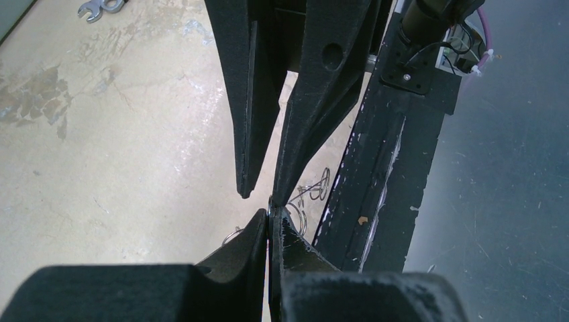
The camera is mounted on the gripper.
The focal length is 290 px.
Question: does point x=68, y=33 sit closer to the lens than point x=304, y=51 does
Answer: nope

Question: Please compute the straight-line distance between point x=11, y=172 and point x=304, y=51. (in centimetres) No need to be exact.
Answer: Best guess: 46 cm.

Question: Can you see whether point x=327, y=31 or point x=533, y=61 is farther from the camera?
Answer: That's point x=533, y=61.

